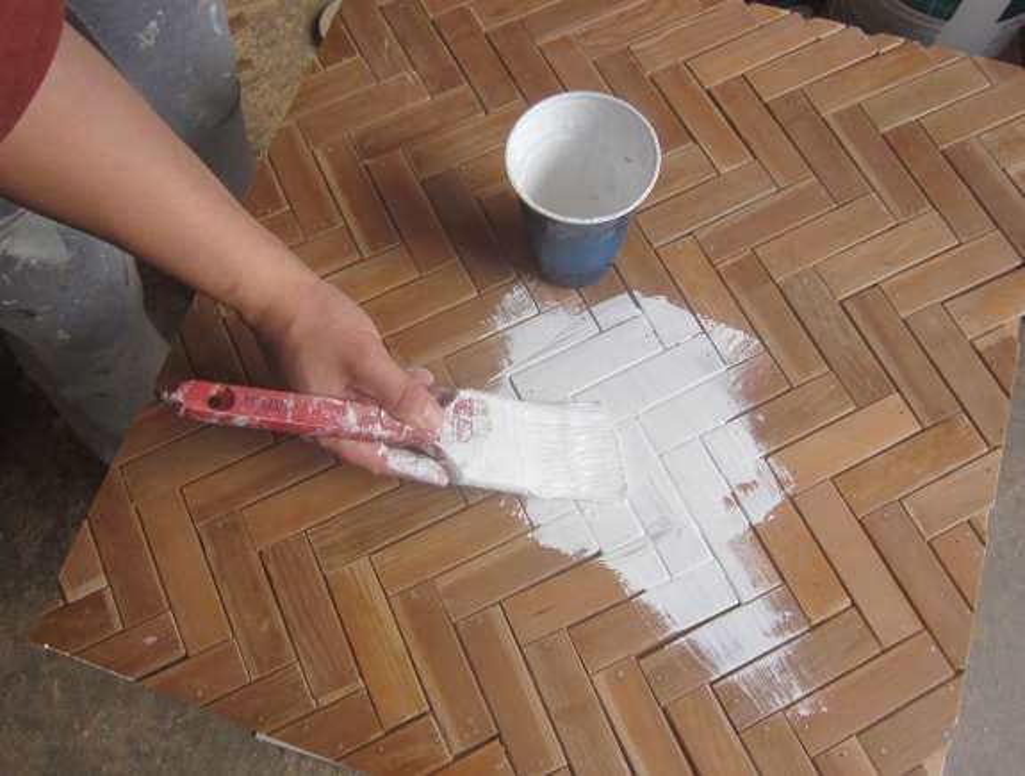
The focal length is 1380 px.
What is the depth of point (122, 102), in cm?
59.9
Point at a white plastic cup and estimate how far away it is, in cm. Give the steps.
Pixel: (580, 181)
Endpoints: (567, 284), (592, 91)
Size in pixels = sqrt((592 - 567)^2 + (284 - 91)^2) = 195 px
Real size: about 10.0 cm
Depth = focal length * real size / size in pixels = 1380 * 10.0 / 195 = 70.8 cm
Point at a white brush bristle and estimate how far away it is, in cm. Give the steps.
Pixel: (539, 450)
Endpoints: (444, 437), (621, 461)
Size in pixels = sqrt((621 - 444)^2 + (461 - 437)^2) = 179 px
Real size: about 8.7 cm
Depth = focal length * real size / size in pixels = 1380 * 8.7 / 179 = 67.1 cm
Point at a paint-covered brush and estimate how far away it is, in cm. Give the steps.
Pixel: (457, 445)
Endpoints: (164, 398), (621, 462)
Size in pixels = sqrt((621 - 164)^2 + (462 - 398)^2) = 461 px
Real size: about 22.3 cm
Depth = focal length * real size / size in pixels = 1380 * 22.3 / 461 = 66.8 cm
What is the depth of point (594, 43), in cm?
78.6
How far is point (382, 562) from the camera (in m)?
0.675
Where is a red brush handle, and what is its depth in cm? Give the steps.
Pixel: (293, 412)
Endpoints: (168, 395), (435, 434)
Size in pixels = sqrt((435 - 168)^2 + (434 - 395)^2) = 270 px
Real size: about 12.3 cm
Depth = focal length * real size / size in pixels = 1380 * 12.3 / 270 = 62.9 cm
